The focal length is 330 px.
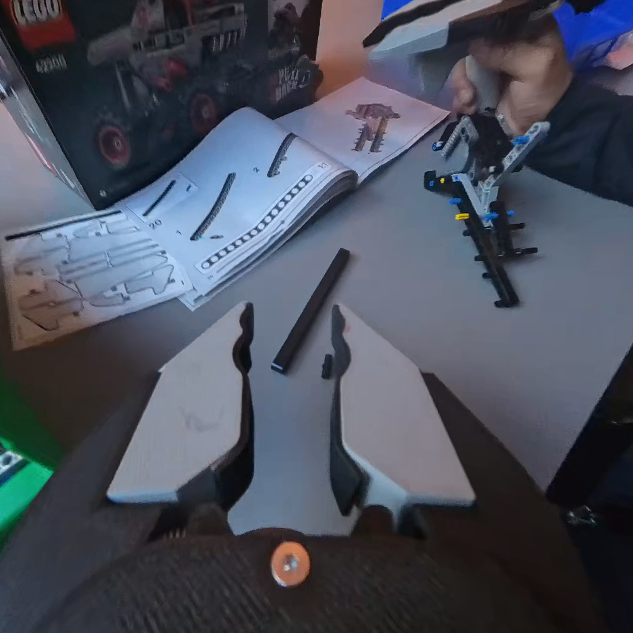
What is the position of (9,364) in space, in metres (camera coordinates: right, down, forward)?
(-0.190, 0.030, 0.186)

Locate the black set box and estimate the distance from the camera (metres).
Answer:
[141, 66], 0.234 metres

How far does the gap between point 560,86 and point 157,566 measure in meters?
0.44

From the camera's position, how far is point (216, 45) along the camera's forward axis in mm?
270

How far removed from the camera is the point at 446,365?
226 mm

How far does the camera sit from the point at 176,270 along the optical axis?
240mm

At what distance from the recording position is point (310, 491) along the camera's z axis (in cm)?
17.1

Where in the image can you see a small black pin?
(326, 367)

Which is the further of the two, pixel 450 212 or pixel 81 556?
pixel 450 212

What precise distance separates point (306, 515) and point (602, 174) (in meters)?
0.40

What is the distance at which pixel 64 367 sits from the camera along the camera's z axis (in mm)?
190

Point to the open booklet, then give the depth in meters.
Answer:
[250,209], 0.273 meters

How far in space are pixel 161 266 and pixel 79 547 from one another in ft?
0.72

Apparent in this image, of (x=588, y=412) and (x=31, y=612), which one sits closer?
(x=31, y=612)

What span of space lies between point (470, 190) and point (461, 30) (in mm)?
125

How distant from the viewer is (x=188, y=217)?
269 mm

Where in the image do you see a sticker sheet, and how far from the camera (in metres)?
(86, 280), 0.227 metres

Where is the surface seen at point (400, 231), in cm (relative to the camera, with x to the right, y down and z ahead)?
(7.1, -7.2, 29.5)

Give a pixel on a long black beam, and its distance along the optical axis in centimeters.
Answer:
(311, 310), 23.0 centimeters

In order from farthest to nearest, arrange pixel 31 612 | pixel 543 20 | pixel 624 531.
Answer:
pixel 543 20
pixel 624 531
pixel 31 612

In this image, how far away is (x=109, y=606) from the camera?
41mm

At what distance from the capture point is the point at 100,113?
228mm
